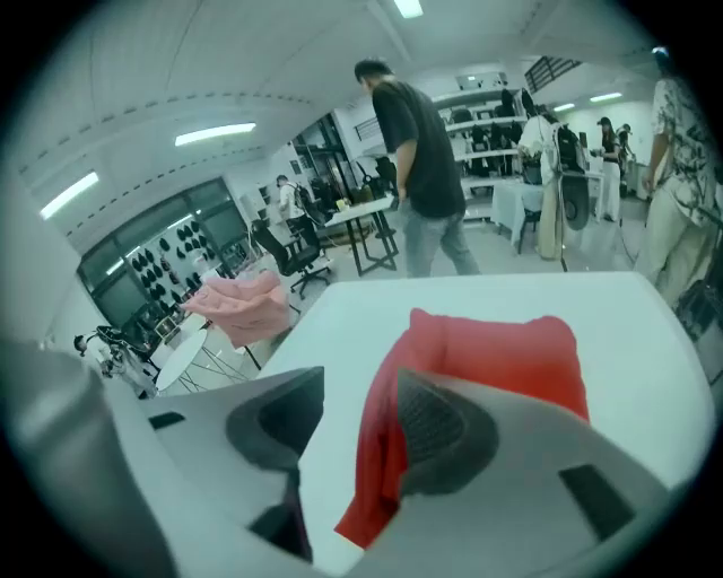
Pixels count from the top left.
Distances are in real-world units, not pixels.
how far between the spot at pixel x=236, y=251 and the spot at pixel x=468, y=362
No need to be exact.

4.55 m

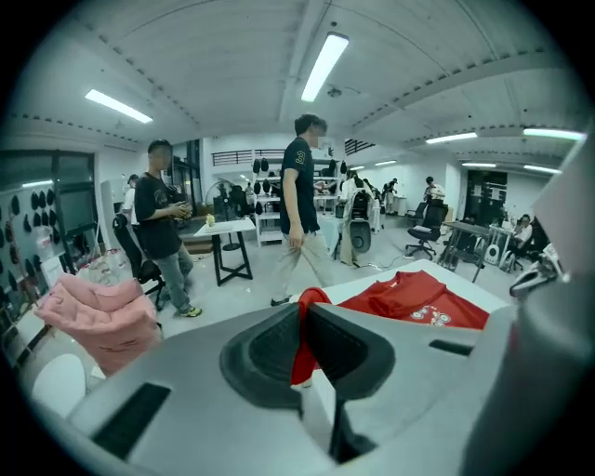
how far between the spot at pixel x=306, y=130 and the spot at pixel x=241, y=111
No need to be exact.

2.36 m

